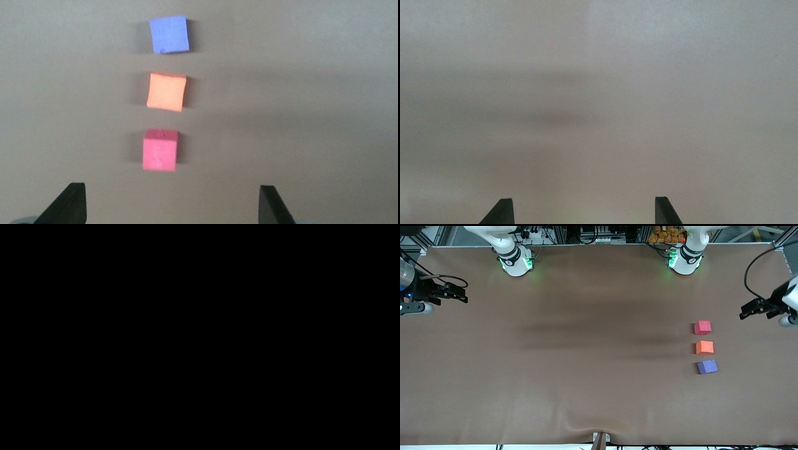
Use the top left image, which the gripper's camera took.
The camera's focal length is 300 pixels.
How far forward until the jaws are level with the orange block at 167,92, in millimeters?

379 mm.

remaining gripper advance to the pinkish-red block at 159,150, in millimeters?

371 mm.

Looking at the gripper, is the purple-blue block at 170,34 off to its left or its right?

Left.

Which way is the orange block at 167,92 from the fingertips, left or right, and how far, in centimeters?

3.4 cm left.

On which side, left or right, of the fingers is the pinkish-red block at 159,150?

Left.

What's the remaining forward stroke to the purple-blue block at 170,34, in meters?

0.355 m.

